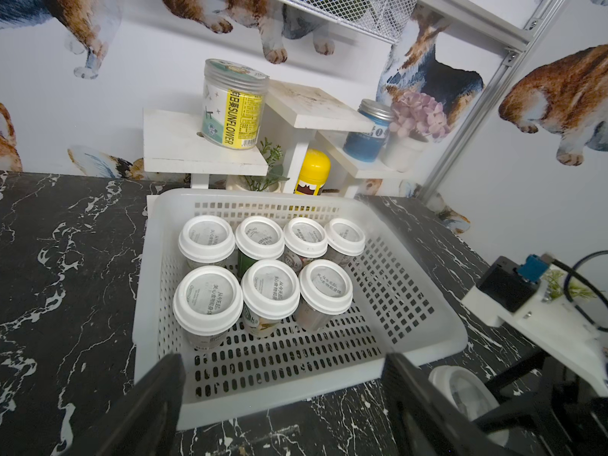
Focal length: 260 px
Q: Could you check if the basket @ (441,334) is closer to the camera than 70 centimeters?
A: yep
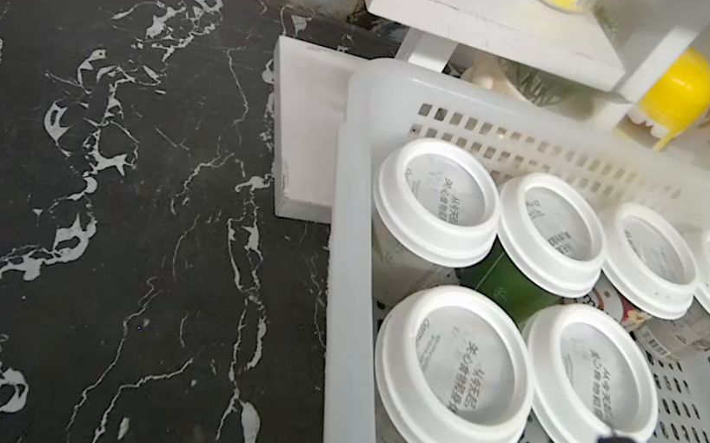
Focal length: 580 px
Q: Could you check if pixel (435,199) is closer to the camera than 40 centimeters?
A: yep
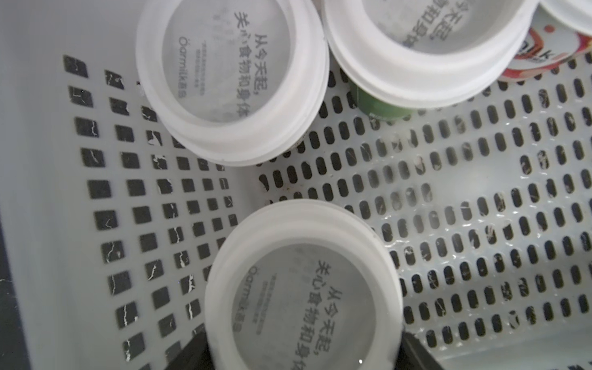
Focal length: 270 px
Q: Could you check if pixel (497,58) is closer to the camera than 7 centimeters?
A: nope
